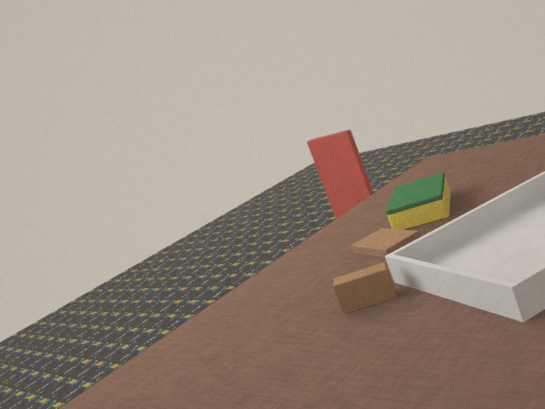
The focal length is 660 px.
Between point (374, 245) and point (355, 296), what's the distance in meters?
0.139 m.

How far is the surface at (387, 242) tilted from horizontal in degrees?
1 degree.

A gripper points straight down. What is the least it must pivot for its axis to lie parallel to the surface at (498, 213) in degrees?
0 degrees.

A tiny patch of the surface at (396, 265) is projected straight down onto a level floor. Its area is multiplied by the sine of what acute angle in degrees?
0 degrees.

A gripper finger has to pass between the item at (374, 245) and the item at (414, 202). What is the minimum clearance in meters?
0.009 m.

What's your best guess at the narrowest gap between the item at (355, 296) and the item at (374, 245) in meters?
0.091 m.

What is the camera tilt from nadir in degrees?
79 degrees.

